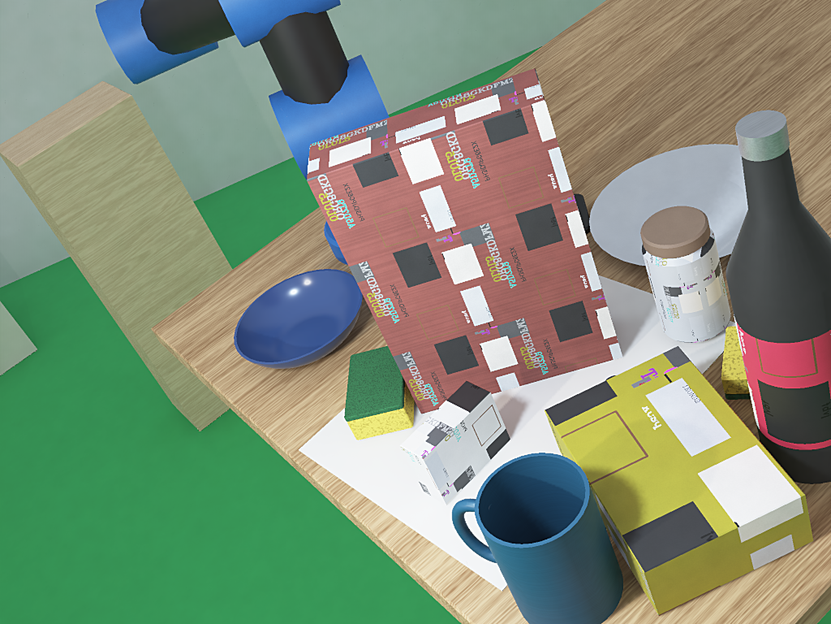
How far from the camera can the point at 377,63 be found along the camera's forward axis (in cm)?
339.3

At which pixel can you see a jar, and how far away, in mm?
(685, 274), 883 mm

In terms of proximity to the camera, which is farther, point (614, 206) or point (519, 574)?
point (614, 206)

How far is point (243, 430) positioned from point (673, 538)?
6.186 ft

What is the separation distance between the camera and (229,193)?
136.47 inches

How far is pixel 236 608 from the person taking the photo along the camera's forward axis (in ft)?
6.874

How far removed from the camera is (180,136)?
3.376 metres

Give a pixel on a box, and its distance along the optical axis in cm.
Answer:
[456, 442], 88.0 cm

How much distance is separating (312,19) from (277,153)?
8.044ft

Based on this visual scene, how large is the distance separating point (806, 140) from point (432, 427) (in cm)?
54.4

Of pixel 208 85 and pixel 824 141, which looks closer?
pixel 824 141

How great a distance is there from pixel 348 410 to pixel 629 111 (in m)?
0.555

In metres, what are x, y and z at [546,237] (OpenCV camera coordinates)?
(0.110, -0.062, 0.871)

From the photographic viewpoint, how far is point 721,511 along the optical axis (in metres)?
0.731

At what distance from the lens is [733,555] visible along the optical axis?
28.86 inches

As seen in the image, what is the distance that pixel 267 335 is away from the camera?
3.808ft

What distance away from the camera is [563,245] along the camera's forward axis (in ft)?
2.876

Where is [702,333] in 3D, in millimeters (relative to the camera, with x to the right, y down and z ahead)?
(256, 19, 924)

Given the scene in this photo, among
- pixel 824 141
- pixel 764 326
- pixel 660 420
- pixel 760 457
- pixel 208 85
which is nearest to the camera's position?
pixel 764 326
